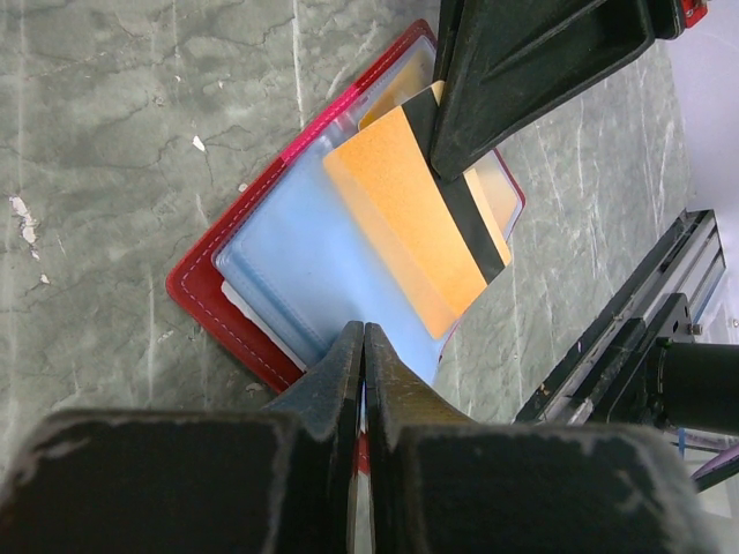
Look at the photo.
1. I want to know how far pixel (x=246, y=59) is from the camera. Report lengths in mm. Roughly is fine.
roughly 144 mm
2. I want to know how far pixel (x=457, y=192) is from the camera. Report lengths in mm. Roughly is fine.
roughly 177 mm
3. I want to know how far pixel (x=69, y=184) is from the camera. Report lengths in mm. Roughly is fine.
roughly 110 mm
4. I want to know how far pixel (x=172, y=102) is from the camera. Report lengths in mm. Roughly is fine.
roughly 127 mm
